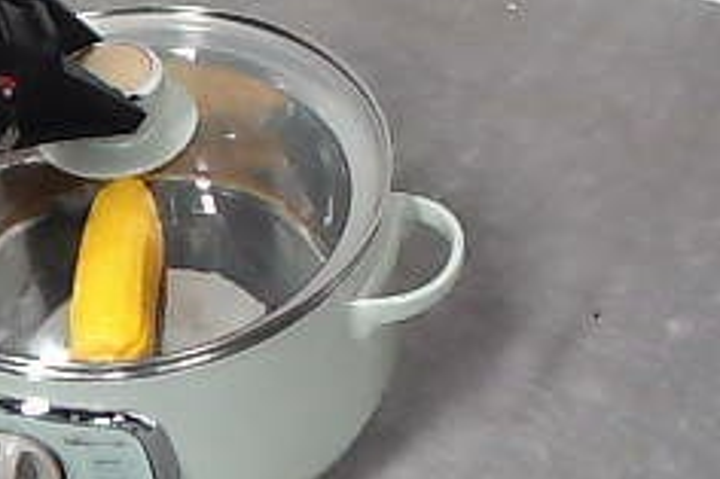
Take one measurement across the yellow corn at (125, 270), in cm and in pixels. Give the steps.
Actual size ≈ 4.1 cm
Edge pixels: (77, 267), (162, 273)
Apparent size = √((162 − 77)² + (273 − 267)²) = 85 px
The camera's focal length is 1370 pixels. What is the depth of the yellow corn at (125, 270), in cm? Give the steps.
Distance = focal length × actual size ÷ apparent size = 1370 × 4.1 ÷ 85 = 66.1 cm
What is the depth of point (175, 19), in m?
0.65
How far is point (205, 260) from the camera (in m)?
0.71
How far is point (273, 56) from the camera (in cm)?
63.1
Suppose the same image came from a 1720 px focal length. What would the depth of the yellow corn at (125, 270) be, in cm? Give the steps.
Distance = focal length × actual size ÷ apparent size = 1720 × 4.1 ÷ 85 = 83.0 cm
